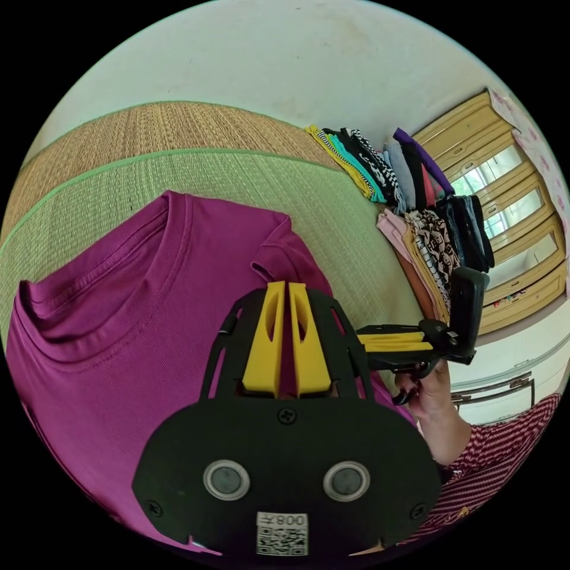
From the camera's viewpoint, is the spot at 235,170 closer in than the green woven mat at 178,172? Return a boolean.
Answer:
false
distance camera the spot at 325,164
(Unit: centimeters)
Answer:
~52.3 centimeters
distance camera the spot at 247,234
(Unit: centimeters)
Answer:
~22.1 centimeters
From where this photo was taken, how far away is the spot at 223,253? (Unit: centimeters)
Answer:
~19.7 centimeters
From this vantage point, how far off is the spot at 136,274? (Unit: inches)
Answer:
~5.2 inches
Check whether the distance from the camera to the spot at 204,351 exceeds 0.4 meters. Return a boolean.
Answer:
false
